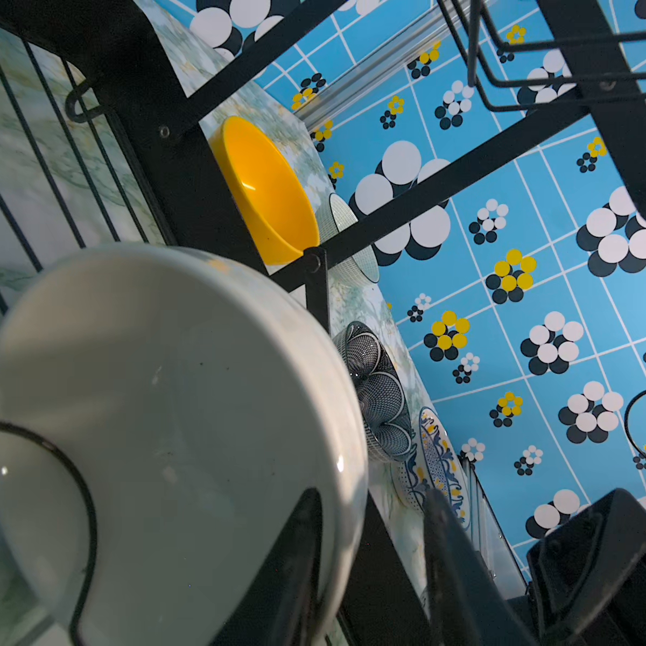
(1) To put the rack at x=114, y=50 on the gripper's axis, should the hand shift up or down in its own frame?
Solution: Up
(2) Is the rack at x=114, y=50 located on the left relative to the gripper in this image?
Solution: Yes
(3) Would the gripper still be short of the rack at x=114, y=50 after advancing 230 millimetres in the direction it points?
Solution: No
